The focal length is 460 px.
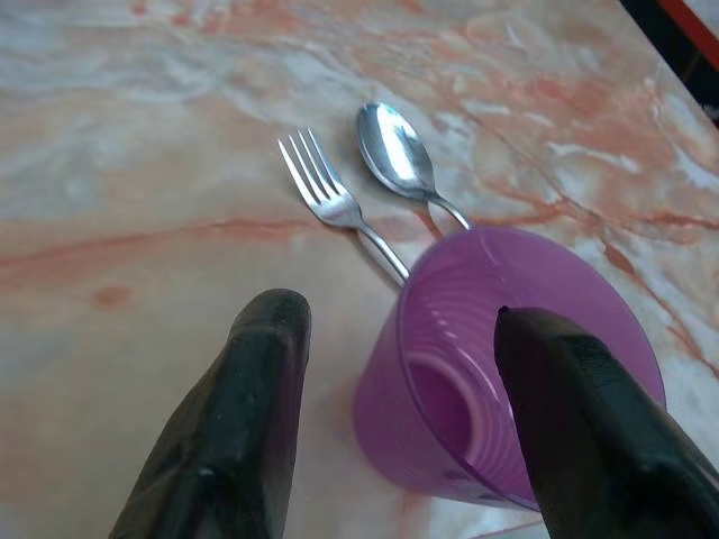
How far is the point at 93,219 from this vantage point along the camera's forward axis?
0.191m

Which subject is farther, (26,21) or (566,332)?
(26,21)

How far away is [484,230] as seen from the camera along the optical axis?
0.126m

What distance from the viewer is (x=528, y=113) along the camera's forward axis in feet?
1.057

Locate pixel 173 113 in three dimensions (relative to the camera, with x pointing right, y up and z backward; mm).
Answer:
(-97, 80, -233)

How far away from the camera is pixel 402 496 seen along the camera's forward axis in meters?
0.168

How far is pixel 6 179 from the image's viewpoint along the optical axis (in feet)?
0.626

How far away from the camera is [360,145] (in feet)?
0.787

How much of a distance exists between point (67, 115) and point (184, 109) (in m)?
0.053

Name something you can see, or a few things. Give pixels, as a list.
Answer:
- purple cup (478, 337)

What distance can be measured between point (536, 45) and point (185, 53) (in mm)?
284

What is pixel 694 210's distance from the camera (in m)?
0.317

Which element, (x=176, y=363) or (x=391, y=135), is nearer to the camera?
(x=176, y=363)

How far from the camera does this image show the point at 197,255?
195mm

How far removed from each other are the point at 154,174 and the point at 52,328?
8.2cm

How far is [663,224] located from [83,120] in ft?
1.140

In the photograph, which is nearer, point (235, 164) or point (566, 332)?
point (566, 332)

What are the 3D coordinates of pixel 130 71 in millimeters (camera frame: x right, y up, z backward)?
(-124, 106, -241)
